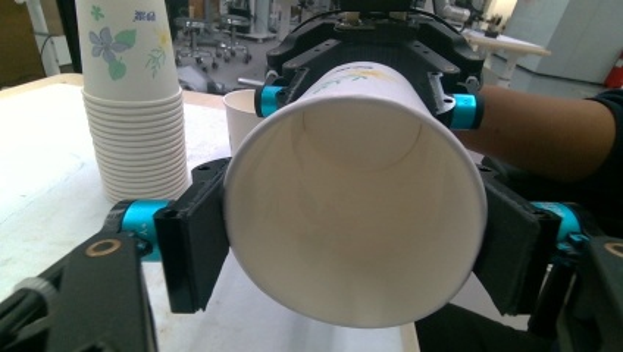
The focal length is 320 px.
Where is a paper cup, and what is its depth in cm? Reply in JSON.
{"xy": [356, 209], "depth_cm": 12.9}
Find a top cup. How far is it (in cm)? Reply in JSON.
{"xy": [127, 46], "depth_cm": 21.7}
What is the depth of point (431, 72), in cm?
14.9
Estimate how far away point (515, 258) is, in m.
0.074
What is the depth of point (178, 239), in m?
0.072
